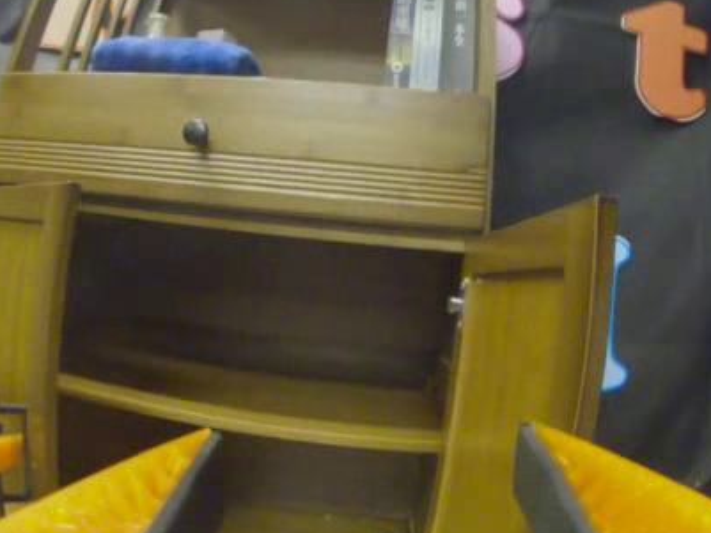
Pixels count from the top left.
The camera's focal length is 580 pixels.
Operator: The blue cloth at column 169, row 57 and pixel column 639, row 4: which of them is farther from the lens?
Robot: pixel column 639, row 4
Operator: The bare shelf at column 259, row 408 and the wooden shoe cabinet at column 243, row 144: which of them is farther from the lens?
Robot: the bare shelf
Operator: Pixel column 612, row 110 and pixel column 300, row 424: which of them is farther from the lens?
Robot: pixel column 612, row 110
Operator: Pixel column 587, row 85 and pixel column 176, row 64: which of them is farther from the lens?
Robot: pixel column 587, row 85
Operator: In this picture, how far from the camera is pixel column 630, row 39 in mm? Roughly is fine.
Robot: 962 millimeters
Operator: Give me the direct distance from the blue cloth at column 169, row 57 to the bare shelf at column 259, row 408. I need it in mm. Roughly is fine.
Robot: 461 millimeters
